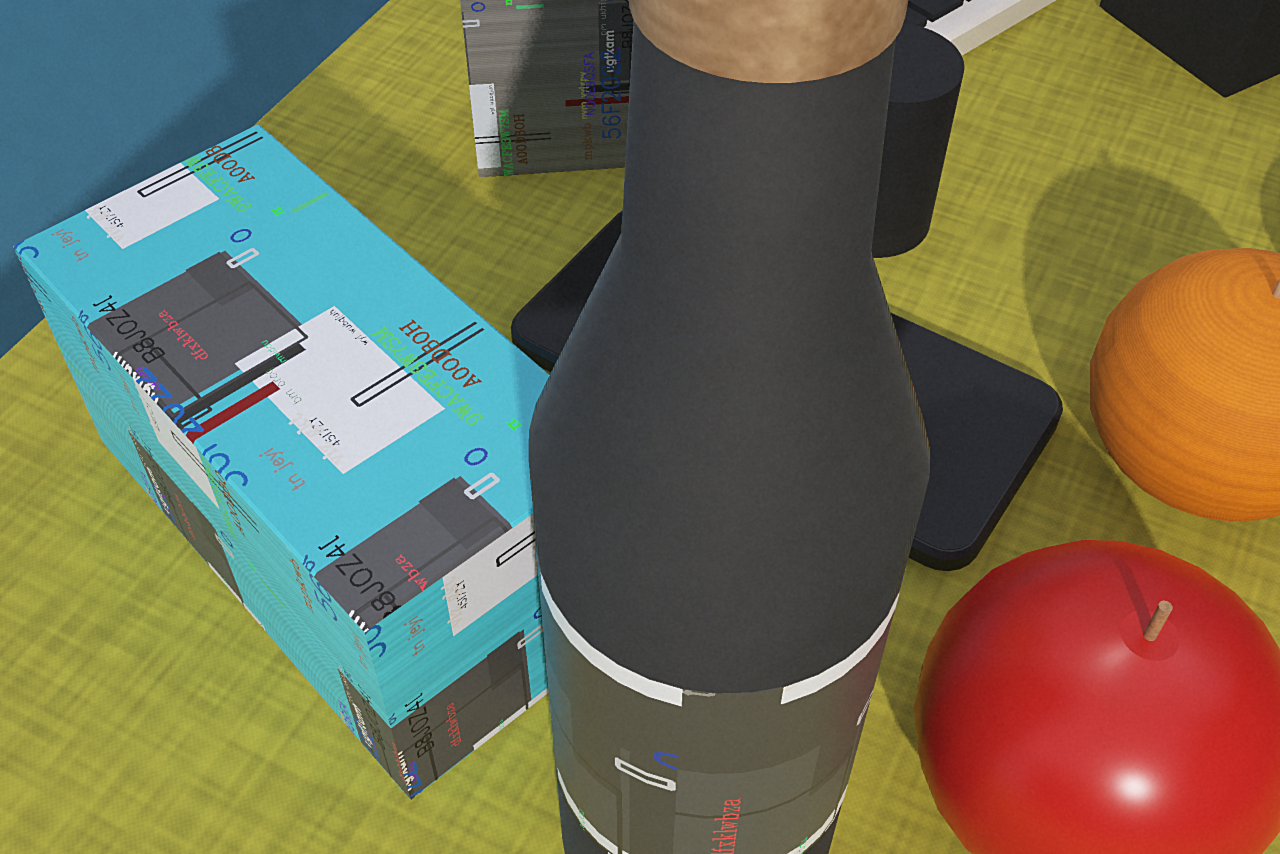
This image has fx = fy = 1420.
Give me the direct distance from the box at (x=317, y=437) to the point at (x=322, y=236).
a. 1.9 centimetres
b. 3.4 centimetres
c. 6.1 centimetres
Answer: c.
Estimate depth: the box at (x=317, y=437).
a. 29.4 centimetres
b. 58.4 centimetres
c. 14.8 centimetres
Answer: a.
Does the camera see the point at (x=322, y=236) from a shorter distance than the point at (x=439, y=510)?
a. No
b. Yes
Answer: a.
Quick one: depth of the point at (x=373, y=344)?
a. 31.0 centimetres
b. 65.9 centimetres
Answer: a.
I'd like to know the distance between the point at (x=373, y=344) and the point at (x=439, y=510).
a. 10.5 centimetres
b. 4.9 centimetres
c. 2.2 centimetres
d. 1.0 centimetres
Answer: b.
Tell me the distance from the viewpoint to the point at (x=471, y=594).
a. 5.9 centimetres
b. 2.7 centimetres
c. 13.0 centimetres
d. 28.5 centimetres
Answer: d.
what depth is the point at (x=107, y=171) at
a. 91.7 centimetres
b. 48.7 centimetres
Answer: a.
